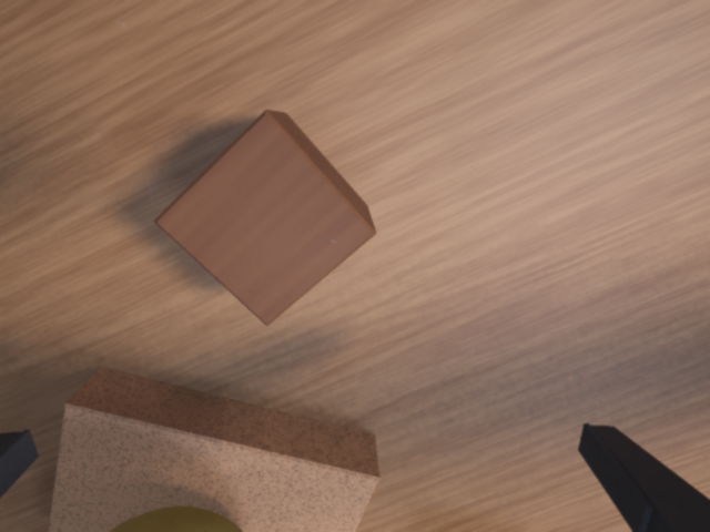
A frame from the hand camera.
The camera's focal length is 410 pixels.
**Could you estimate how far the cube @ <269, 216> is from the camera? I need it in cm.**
9.8 cm.

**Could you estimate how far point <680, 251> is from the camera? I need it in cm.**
14.5 cm.

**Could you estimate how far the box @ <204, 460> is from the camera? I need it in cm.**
14.0 cm.

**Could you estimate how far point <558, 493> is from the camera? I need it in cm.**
18.1 cm.

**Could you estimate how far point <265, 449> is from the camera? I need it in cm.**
14.1 cm.

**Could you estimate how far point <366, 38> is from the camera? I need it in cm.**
12.0 cm.

